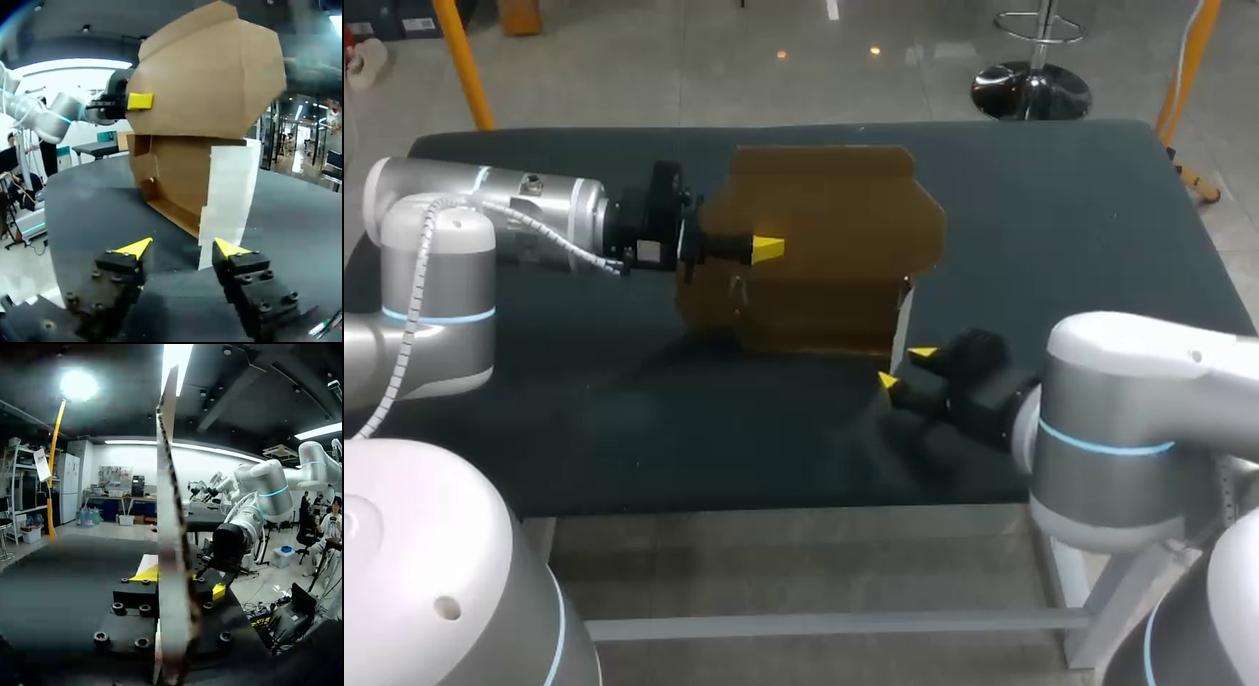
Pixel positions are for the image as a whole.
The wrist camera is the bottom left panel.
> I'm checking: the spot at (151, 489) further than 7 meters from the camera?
nope
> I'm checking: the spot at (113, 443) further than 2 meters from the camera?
yep
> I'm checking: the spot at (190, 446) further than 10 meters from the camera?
nope
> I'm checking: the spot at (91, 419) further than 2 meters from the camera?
yep
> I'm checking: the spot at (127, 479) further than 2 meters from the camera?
yep
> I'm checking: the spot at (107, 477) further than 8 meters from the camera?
nope
